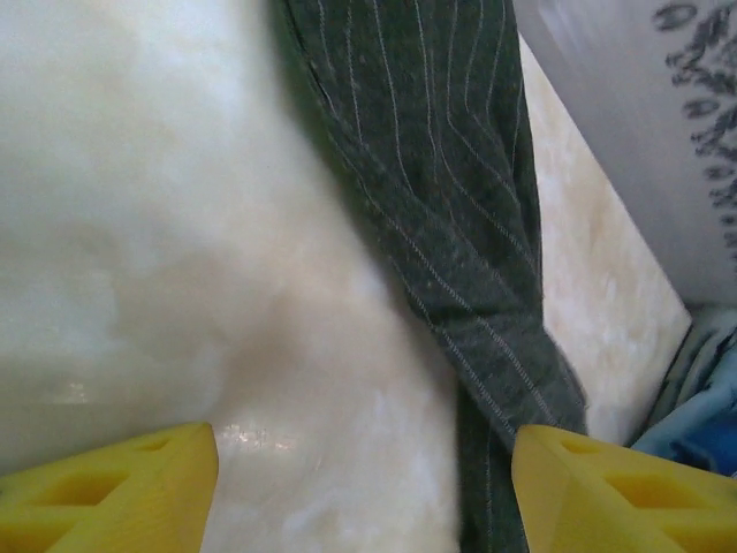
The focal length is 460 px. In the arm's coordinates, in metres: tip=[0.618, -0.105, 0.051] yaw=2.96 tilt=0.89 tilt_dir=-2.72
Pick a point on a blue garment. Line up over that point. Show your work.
Blue garment: pixel (703, 403)
Where the gripper would land: (289, 418)
Gap right in the picture ≈ 0.316 m
Gap up in the picture ≈ -0.049 m, ignoring height (the point only appears above the landing spot because of the viewpoint)
Picture right, in the arm's axes = (cos(yaw), sin(yaw)) = (cos(2.96), sin(2.96)) = (-0.984, 0.181)
Picture up, in the arm's axes = (-sin(yaw), cos(yaw)) = (-0.181, -0.984)
Move = gap right * picture right + gap up * picture up = 0.316 * (-0.984, 0.181) + (-0.049) * (-0.181, -0.984) = (-0.302, 0.105) m
Goal = tip + move = (0.618, -0.105) + (-0.302, 0.105) = (0.316, 0.000) m
Distance to move = sqrt((-0.302)^2 + 0.105^2) = 0.320 m
Lined up before moving (within 0.02 m)? 0.320 >= 0.02, so no
